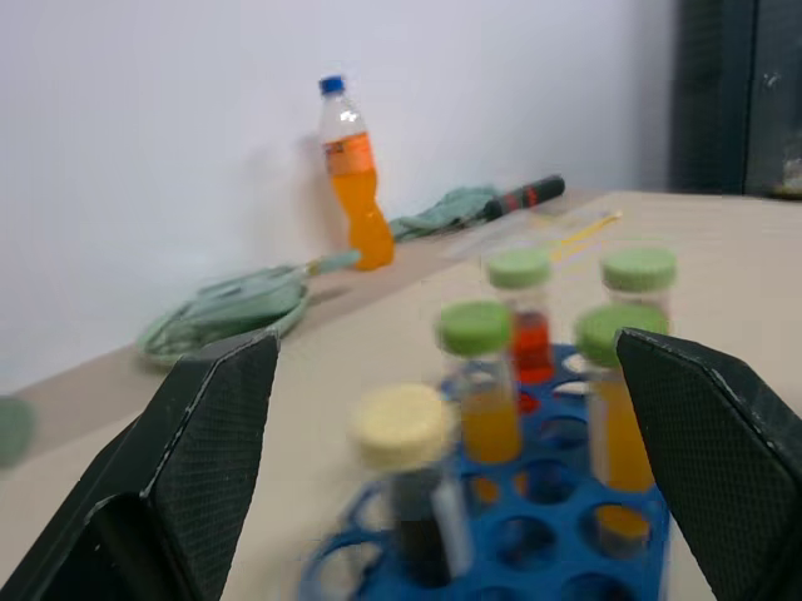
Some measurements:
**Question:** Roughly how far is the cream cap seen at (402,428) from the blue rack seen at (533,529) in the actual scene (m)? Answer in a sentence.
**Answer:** The direct distance between the cream cap seen at (402,428) and the blue rack seen at (533,529) works out to 0.084m.

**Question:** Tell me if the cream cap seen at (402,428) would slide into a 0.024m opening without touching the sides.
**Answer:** No

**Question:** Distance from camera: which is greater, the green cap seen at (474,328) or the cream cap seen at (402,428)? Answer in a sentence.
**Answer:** Of the two, the green cap seen at (474,328) and the cream cap seen at (402,428), the farther is the green cap.

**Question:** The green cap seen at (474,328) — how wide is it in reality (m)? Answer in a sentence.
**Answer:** The estimated width of the green cap seen at (474,328) is 0.033m.

